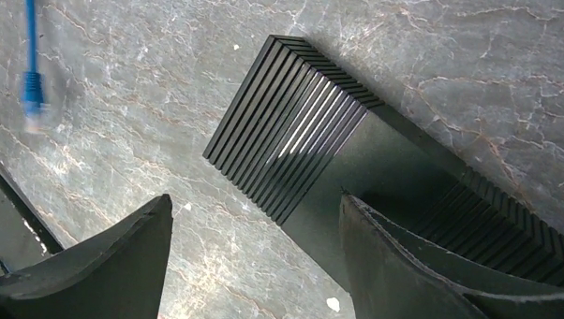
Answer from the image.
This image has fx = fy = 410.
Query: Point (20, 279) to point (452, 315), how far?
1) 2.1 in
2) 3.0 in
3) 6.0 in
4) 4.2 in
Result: 2
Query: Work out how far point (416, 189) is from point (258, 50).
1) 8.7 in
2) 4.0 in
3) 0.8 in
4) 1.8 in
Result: 2
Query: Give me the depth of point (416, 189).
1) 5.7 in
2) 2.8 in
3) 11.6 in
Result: 1
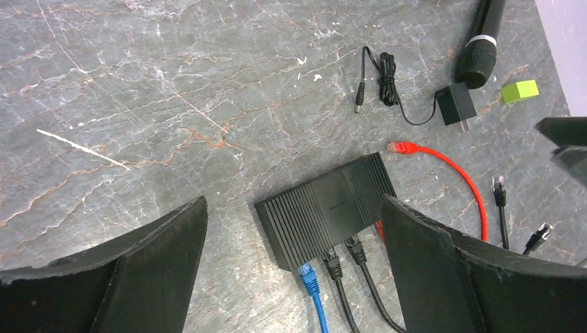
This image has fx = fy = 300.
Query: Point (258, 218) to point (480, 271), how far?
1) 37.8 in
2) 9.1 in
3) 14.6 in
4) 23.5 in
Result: 2
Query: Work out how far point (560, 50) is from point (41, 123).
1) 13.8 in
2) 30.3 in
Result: 2
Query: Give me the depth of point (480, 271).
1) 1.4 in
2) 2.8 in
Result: 2
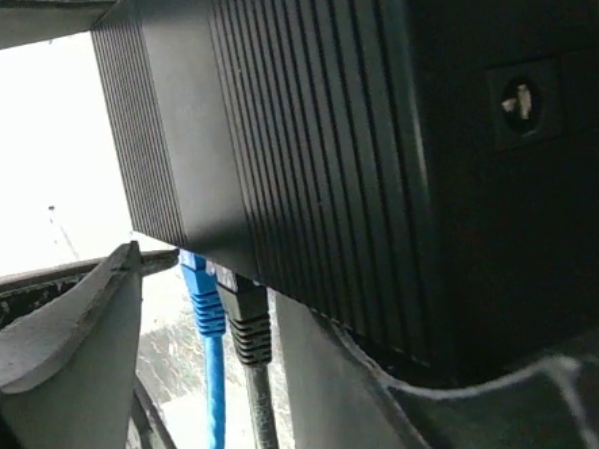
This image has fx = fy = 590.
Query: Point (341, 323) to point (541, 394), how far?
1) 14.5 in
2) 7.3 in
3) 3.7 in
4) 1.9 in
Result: 4
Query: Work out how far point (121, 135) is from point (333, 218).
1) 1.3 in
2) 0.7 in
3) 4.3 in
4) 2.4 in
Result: 3
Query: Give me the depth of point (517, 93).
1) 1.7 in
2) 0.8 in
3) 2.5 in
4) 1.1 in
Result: 3
